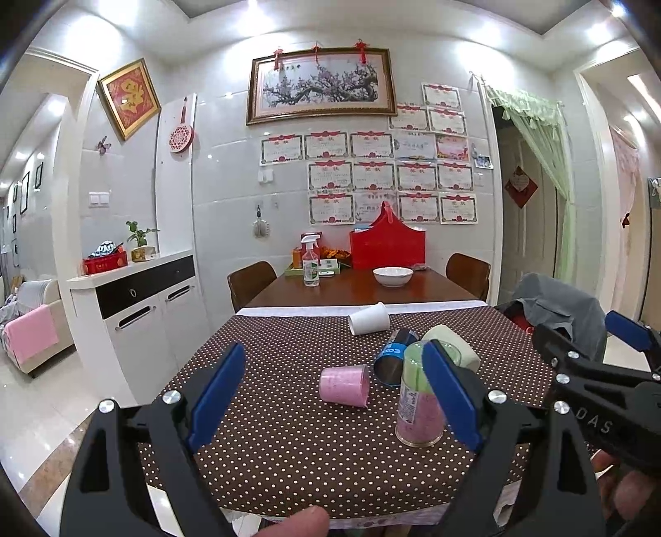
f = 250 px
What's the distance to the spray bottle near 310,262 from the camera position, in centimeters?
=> Approximately 108.1 centimeters.
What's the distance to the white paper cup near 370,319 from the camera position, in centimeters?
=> Approximately 59.8 centimeters.
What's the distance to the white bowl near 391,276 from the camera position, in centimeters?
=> Approximately 99.2 centimeters.
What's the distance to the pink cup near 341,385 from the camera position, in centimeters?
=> Approximately 35.4 centimeters.
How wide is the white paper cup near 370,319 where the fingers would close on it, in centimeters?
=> Approximately 6.2 centimeters.
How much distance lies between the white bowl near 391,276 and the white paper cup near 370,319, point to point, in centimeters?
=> Approximately 43.1 centimeters.
